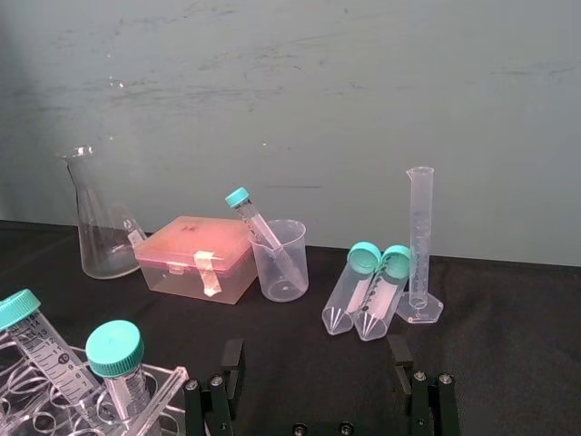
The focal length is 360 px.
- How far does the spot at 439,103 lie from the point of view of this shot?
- 548mm
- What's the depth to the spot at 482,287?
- 340mm
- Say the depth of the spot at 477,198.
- 591mm
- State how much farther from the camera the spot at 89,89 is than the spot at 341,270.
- 403mm
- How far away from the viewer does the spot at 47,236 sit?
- 573mm
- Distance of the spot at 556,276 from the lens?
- 340mm
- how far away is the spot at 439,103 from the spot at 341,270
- 331mm
